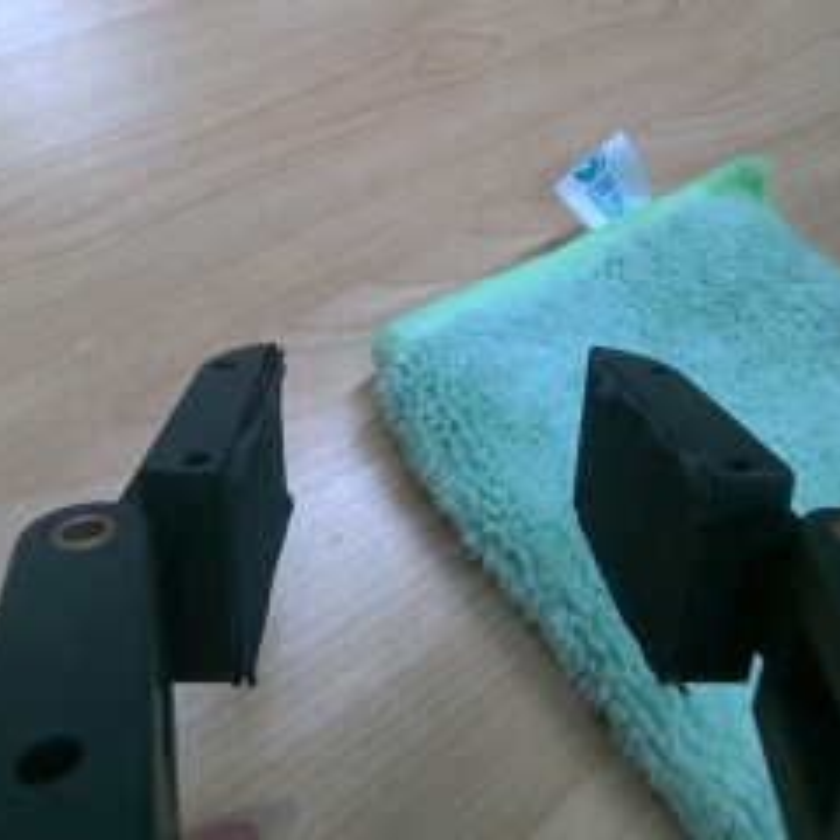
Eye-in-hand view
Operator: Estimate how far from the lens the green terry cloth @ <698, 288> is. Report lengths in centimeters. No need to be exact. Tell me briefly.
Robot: The camera is separated from the green terry cloth @ <698, 288> by 17cm.
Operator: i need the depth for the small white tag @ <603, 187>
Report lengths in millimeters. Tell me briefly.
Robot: The z-distance from the camera to the small white tag @ <603, 187> is 180mm.
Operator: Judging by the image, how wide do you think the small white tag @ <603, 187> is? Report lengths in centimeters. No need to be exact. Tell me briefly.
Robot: To grasp the small white tag @ <603, 187>, the gripper must open about 2cm.
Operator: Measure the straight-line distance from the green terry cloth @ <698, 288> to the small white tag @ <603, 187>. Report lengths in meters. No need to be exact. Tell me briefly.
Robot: Between the green terry cloth @ <698, 288> and the small white tag @ <603, 187>, the distance is 0.03m.
